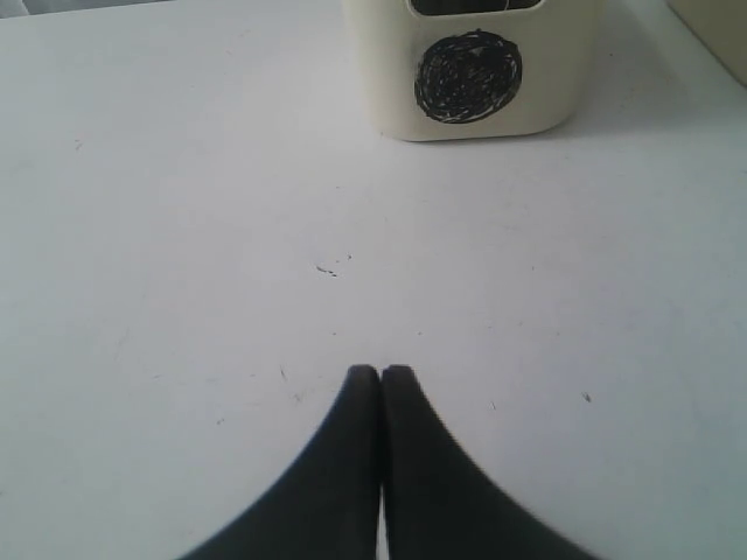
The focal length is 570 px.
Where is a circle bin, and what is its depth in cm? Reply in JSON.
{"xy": [560, 82], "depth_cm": 33.9}
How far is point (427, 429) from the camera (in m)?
0.09
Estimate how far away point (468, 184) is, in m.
0.34
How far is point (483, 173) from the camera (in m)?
0.35
